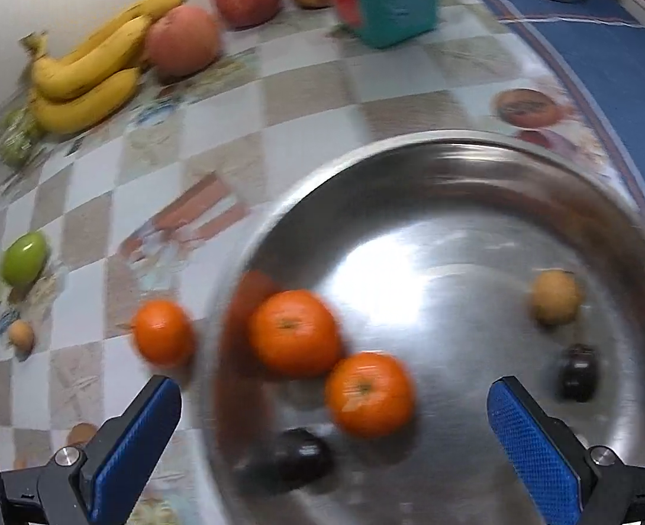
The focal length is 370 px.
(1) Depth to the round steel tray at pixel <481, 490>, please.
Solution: 13.0 centimetres
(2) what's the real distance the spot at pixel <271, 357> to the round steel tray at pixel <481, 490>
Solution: 11.5 centimetres
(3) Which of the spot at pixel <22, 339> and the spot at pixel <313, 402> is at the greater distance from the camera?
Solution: The spot at pixel <22, 339>
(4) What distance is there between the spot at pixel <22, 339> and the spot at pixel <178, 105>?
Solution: 23.4 centimetres
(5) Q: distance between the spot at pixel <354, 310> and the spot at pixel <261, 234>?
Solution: 5.8 centimetres
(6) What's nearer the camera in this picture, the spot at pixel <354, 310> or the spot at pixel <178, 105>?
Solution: The spot at pixel <354, 310>
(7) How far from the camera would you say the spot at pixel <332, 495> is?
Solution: 14.4 centimetres
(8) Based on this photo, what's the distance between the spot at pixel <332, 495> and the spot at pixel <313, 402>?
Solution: 4.7 centimetres
